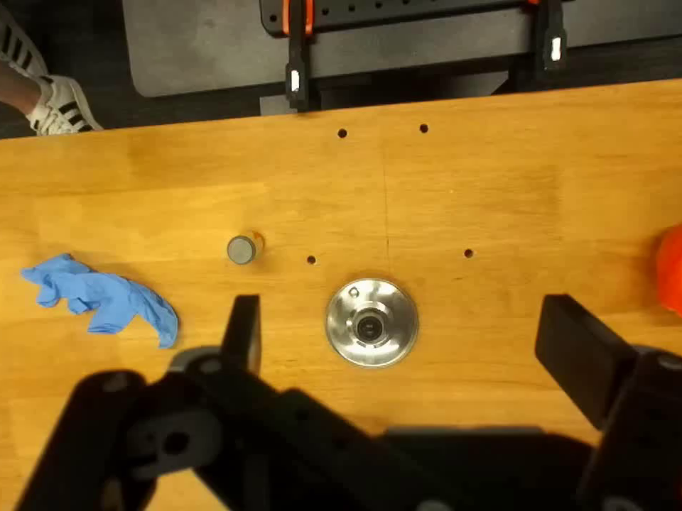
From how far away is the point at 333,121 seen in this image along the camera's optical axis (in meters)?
0.527

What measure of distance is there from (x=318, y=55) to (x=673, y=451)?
0.494 metres

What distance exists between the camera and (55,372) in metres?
0.586

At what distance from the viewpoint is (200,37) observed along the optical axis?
55.3 cm

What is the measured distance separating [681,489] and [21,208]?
64.5 centimetres

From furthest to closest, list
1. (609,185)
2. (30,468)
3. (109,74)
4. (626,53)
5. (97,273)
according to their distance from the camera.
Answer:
(109,74)
(626,53)
(30,468)
(97,273)
(609,185)

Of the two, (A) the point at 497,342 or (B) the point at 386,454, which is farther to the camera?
(A) the point at 497,342

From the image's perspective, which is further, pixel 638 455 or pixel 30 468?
pixel 30 468

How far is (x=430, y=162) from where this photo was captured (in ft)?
1.717

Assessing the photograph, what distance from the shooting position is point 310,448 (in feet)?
0.268

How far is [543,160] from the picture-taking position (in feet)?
1.686

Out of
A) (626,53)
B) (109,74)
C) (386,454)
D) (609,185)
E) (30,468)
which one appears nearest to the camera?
(386,454)

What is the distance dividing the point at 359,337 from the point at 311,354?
0.061m

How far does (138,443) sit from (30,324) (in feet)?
1.920

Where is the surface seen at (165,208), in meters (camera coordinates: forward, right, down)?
(0.554, -0.190, -0.051)

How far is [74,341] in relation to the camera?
580mm

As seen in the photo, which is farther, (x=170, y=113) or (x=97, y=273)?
(x=170, y=113)

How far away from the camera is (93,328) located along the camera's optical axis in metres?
0.571

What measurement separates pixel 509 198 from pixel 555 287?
0.100 metres

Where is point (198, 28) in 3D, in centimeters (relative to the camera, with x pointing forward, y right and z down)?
(55.4, -15.3, -24.5)

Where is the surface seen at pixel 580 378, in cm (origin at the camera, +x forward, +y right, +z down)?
(14.3, 6.4, 3.3)

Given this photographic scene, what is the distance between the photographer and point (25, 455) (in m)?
0.603

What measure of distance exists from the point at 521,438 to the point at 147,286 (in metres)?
0.529
